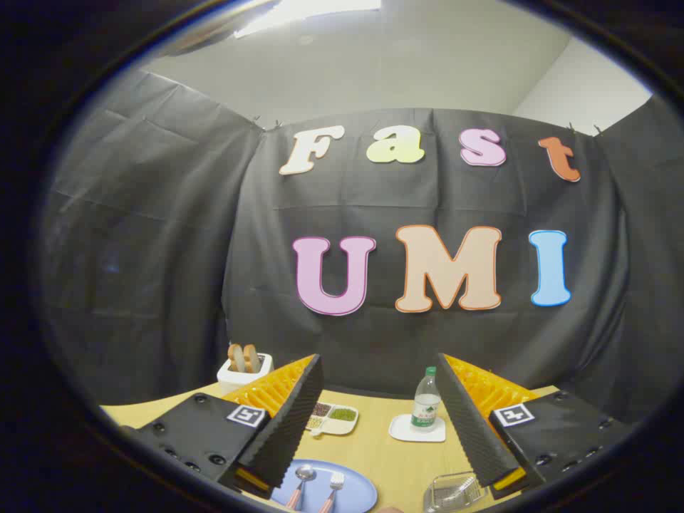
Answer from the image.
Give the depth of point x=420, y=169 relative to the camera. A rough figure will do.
Approximately 75 cm.
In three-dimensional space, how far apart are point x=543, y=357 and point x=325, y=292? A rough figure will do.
They're about 80 cm apart.
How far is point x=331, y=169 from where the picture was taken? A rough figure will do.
I'd say 86 cm.
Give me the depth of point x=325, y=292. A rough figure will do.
Close to 79 cm.
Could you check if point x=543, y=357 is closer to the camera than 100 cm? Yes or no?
yes
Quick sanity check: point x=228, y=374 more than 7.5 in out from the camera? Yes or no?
yes
